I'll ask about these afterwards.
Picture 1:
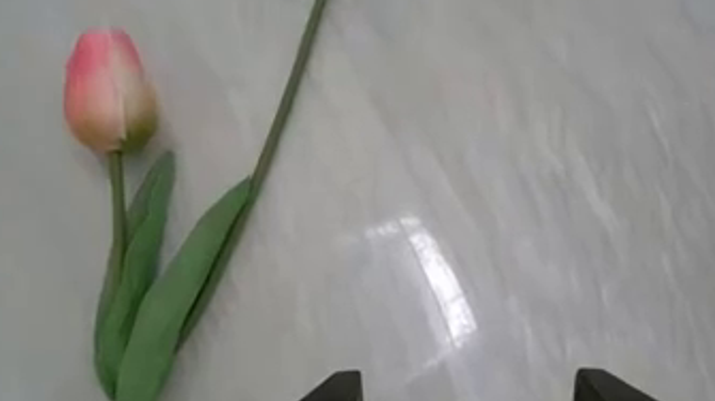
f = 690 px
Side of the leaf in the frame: left.
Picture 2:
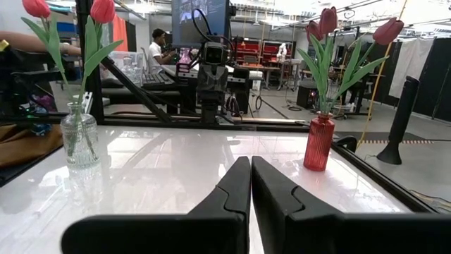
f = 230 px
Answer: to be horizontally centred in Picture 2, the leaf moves right.
